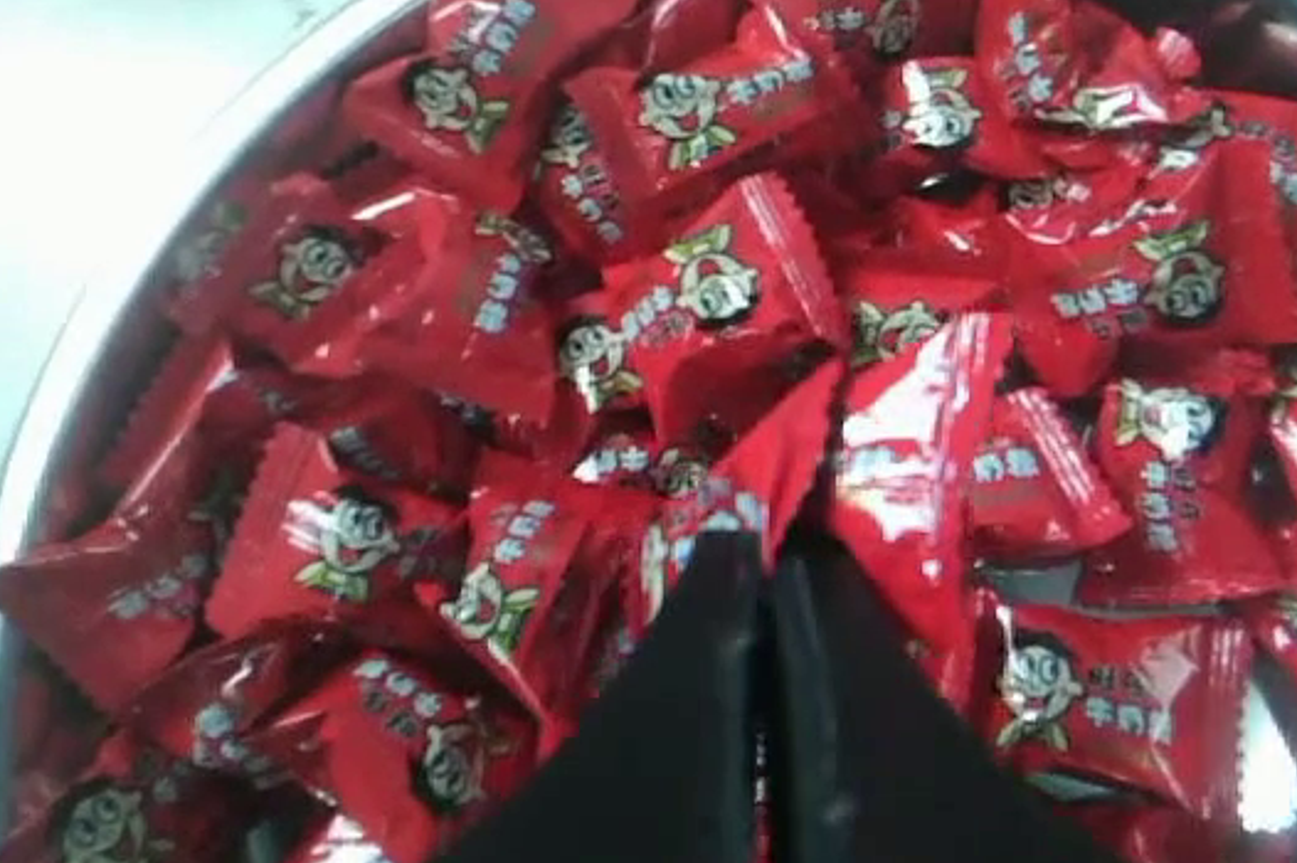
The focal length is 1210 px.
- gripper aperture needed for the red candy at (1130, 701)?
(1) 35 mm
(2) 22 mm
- (2) 22 mm
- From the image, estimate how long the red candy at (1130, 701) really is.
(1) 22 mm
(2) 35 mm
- (2) 35 mm
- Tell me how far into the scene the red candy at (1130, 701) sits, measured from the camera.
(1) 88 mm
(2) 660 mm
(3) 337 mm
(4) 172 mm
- (4) 172 mm
